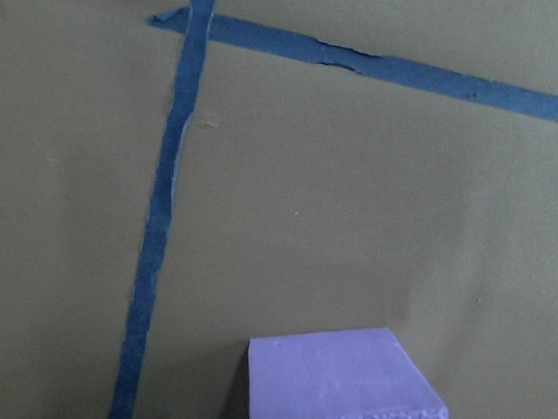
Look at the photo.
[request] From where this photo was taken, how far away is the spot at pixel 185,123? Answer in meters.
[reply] Estimated at 0.177 m.
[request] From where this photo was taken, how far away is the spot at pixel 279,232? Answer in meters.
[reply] Estimated at 0.186 m.
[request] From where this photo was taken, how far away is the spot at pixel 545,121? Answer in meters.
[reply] Estimated at 0.186 m.
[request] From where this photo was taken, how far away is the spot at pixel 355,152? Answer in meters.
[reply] Estimated at 0.183 m.
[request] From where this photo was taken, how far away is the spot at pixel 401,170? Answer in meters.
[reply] Estimated at 0.185 m.
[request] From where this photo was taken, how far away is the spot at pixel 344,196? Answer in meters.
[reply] Estimated at 0.186 m.
